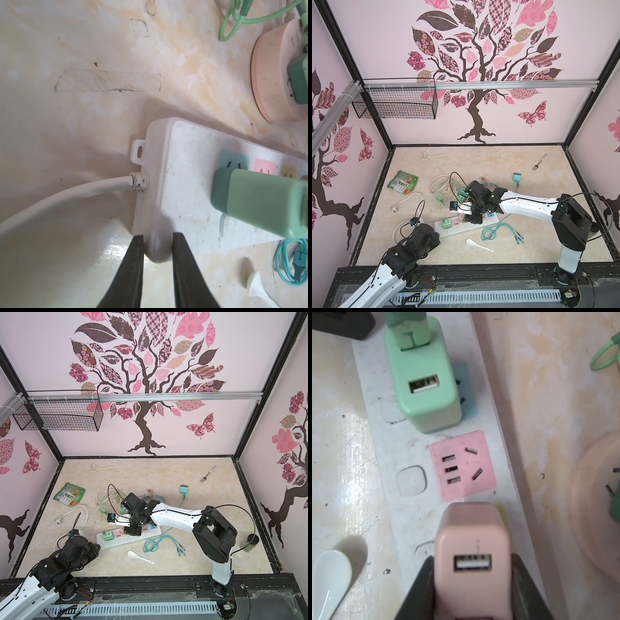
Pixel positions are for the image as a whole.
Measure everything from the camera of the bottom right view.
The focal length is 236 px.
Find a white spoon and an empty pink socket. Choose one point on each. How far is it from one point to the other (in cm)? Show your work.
White spoon: at (328, 583), depth ≈ 15.1 cm
Empty pink socket: at (462, 467), depth ≈ 14.1 cm
Gap across the image ≈ 11.1 cm
Depth gap = 15.1 - 14.1 = 1.0 cm
Distance = sqrt(gap across the image^2 + depth gap^2) = sqrt(11.1^2 + 1.0^2) = 11.1 cm
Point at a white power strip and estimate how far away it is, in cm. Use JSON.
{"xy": [378, 437], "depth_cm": 14.1}
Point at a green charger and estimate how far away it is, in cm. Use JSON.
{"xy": [425, 393], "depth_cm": 9.8}
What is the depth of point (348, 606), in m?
0.158
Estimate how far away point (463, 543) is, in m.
0.077
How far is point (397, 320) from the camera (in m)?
0.084
